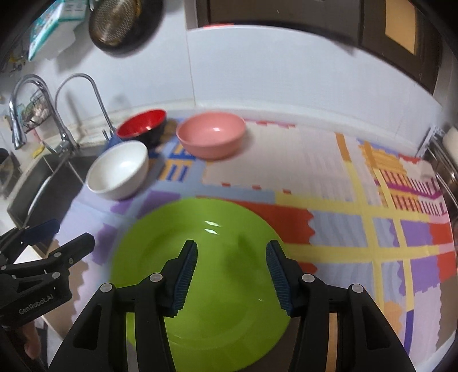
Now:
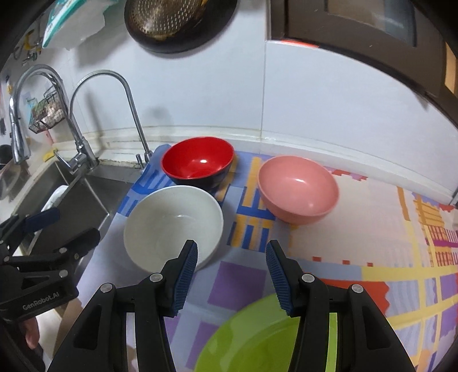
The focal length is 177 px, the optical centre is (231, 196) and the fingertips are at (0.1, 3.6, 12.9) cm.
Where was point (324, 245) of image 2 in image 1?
[234, 174]
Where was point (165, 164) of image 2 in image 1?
[120, 134]
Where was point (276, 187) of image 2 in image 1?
[194, 134]
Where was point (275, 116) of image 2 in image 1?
[202, 86]
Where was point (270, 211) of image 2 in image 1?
[191, 154]
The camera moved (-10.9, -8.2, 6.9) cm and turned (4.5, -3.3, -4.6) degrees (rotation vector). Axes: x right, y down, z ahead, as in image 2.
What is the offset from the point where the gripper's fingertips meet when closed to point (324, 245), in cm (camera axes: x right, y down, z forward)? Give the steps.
In image 1: (234, 174)
Lens distortion: too large to triangulate
Depth by eye ≈ 22.2 cm
Right of the camera ≈ 13.4 cm
Down from the camera ≈ 7.1 cm
Offset = (right, down, depth) - fingertips = (13.4, 7.1, 22.2) - (0.1, 3.6, 12.9) = (13.3, 3.5, 9.3) cm
Between the fingers? no
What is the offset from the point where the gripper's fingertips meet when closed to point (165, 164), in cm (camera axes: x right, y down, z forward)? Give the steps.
In image 1: (120, 134)
Lens distortion: too large to triangulate
Depth by eye ≈ 27.0 cm
Right of the camera ≈ -10.7 cm
Down from the camera ≈ -5.3 cm
Offset = (right, down, depth) - fingertips = (-10.7, -5.3, 27.0) - (0.1, 3.6, 12.9) = (-10.8, -8.9, 14.1) cm
Between the fingers? no
